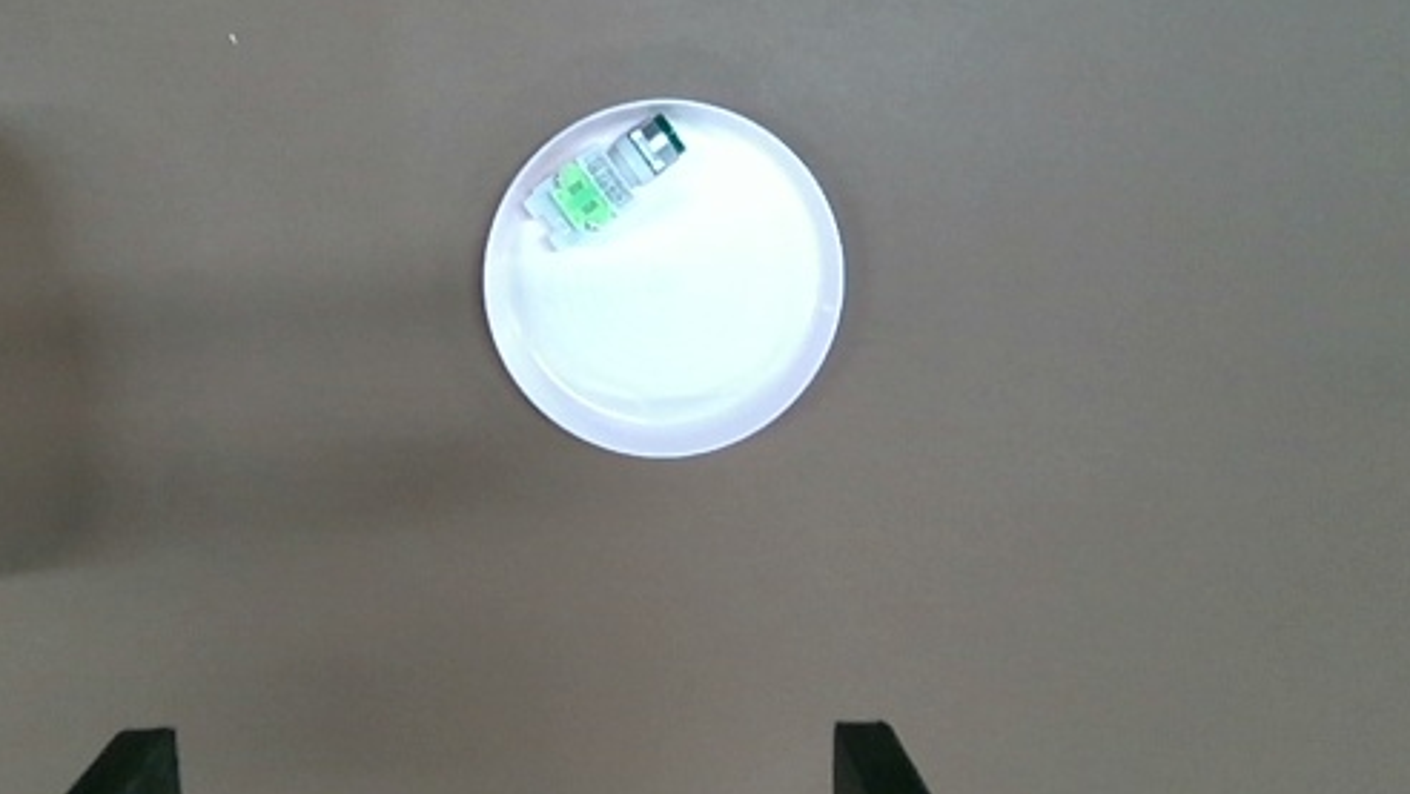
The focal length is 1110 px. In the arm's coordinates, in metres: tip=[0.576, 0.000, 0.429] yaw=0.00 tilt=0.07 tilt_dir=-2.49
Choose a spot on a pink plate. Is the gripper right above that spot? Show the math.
Pink plate: at (689, 339)
Spot straight below the gripper: (595, 328)
Error right in the picture ≈ 0.049 m
Error up in the picture ≈ -0.007 m
Picture right, in the arm's axes = (cos(yaw), sin(yaw)) = (cos(0.00), sin(0.00)) = (1.000, 0.000)
Picture up, in the arm's axes = (-sin(yaw), cos(yaw)) = (0.000, 1.000)
Move = error right * picture right + error up * picture up = 0.049 * (1.000, 0.000) + (-0.007) * (0.000, 1.000) = (0.049, -0.007) m
Target = tip + move = (0.576, 0.000) + (0.049, -0.007) = (0.625, -0.007) m
Distance to move = sqrt(0.049^2 + (-0.007)^2) = 0.049 m
Lined up (within 0.02 m)? 0.049 >= 0.02, so no
